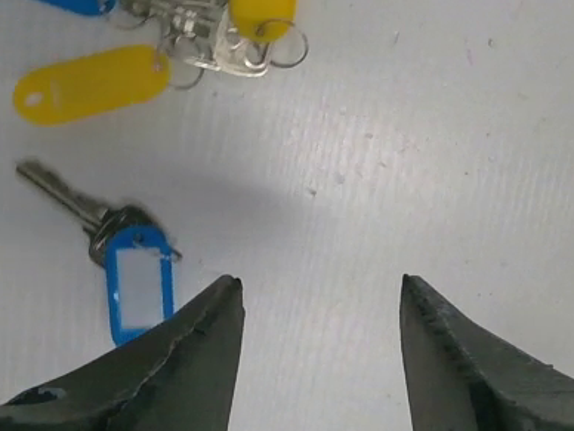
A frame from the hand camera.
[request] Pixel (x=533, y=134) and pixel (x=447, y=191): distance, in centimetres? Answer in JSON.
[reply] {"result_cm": 4.3}
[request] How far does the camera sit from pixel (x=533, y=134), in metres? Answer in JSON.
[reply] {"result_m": 0.228}
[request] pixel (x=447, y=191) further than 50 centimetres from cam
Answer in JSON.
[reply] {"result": false}
